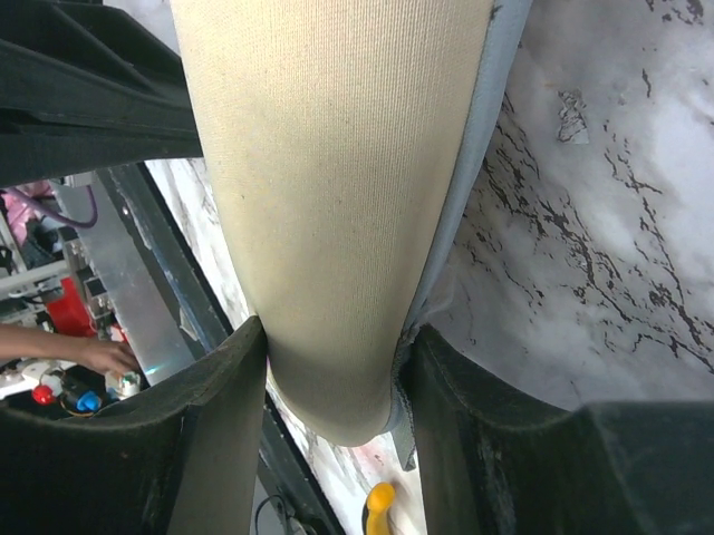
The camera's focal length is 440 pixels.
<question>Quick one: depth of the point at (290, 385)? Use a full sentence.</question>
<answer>Relative to the camera, the point at (290, 385) sits at a depth of 13.0 cm.</answer>
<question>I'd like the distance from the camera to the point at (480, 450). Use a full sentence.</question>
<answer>The range from the camera to the point at (480, 450) is 5.6 cm.</answer>
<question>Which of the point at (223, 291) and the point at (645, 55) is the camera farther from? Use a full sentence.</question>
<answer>In this photo, of the point at (223, 291) and the point at (645, 55), the more distant one is the point at (223, 291).</answer>
